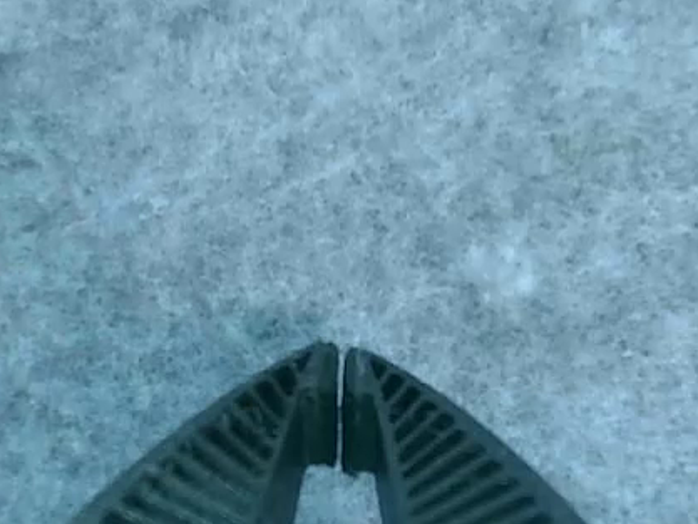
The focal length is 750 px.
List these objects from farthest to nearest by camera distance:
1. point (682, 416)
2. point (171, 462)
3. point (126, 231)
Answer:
point (126, 231) → point (682, 416) → point (171, 462)

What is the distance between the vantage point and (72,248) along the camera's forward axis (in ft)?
0.50

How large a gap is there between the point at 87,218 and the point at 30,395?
0.117 ft

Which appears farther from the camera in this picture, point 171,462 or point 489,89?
point 489,89

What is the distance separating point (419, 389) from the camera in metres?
0.11

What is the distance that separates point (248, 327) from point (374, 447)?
0.140ft

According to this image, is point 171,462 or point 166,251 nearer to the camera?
point 171,462

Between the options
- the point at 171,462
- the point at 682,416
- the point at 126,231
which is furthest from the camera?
the point at 126,231

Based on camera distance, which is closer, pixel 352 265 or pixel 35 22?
pixel 352 265

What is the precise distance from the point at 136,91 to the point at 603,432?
11.2cm

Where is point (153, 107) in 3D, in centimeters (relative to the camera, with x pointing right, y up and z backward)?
(-4.0, 3.1, -15.4)

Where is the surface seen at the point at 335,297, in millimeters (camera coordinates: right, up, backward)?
(-2, -7, -142)

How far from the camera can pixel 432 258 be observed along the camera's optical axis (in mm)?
140

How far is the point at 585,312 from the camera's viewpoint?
0.442ft

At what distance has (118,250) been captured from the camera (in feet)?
0.49

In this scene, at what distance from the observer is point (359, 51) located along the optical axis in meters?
0.15

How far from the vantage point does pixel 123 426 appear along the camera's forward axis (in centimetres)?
14.6

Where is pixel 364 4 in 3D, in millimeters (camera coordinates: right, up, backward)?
(3, 52, -150)

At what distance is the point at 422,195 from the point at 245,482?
0.07 m

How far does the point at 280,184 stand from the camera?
0.15m

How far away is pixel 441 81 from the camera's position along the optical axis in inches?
5.67

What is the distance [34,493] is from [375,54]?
10.6 cm
